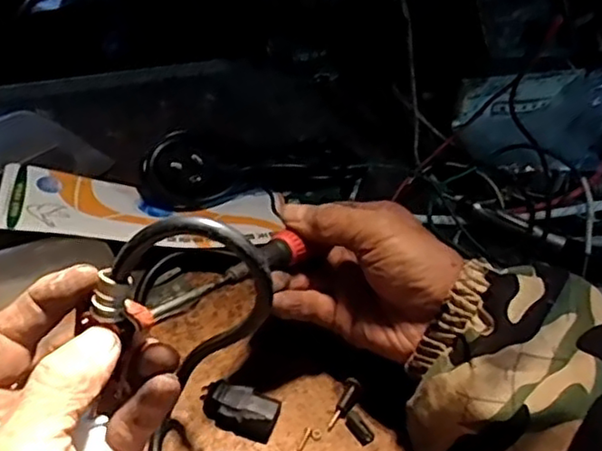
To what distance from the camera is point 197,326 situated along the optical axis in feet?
1.416

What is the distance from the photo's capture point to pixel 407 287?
34.3 cm

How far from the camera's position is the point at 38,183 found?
0.477m

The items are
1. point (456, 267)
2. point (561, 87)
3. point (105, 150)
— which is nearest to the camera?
point (456, 267)

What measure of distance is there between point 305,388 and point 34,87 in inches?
16.75

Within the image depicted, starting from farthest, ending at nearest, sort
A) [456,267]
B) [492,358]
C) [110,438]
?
[456,267], [492,358], [110,438]

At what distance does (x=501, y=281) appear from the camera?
1.093ft

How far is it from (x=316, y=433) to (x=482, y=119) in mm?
382

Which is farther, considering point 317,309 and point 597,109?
point 597,109

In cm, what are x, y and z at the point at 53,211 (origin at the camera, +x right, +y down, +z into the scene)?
(-16.9, -0.9, 45.5)

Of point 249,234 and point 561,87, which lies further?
point 561,87

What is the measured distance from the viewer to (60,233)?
430mm

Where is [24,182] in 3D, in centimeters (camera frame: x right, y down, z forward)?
(-19.5, -3.0, 47.3)

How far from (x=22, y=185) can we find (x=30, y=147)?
0.060m

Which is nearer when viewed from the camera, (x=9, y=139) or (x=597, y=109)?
(x=9, y=139)

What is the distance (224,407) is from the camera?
0.373 m

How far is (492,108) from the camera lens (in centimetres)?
63.3

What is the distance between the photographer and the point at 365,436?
1.237ft

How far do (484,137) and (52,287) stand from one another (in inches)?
17.01

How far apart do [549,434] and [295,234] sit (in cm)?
17.2

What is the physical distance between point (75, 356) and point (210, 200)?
27.8 cm

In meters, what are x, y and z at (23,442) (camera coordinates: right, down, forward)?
(-0.097, 0.076, 0.226)

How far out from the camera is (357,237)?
357mm
